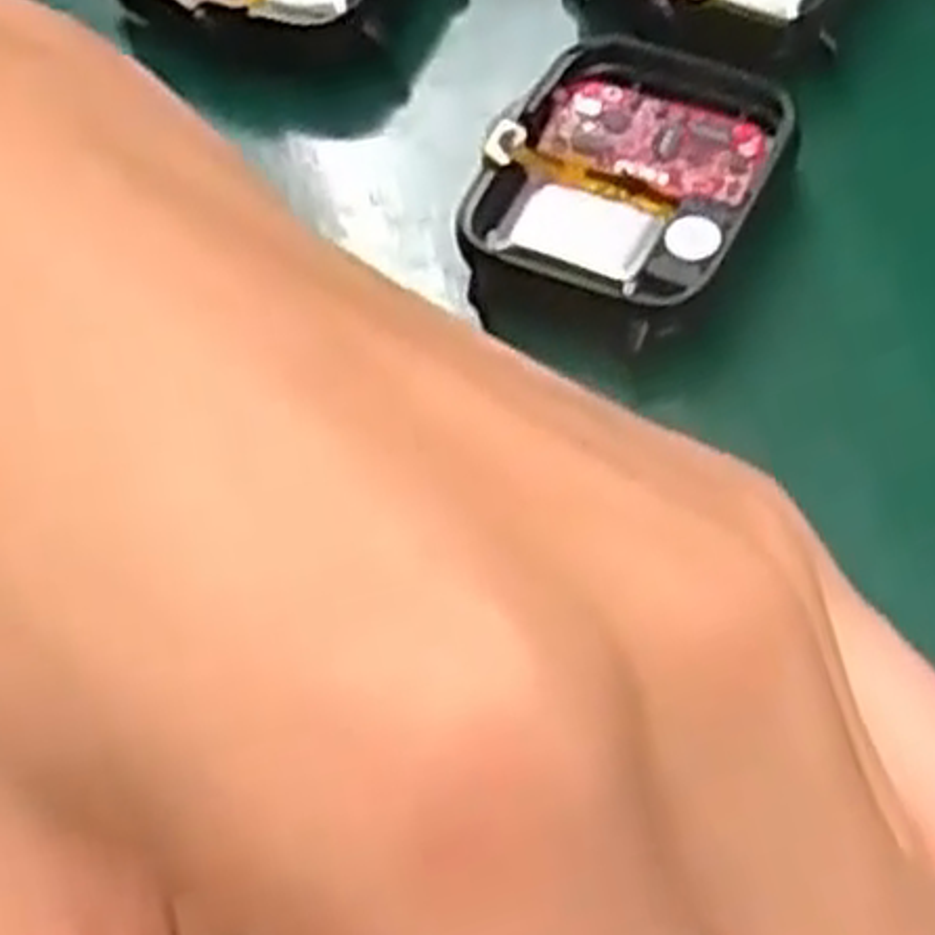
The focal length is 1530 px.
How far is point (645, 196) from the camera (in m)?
0.202
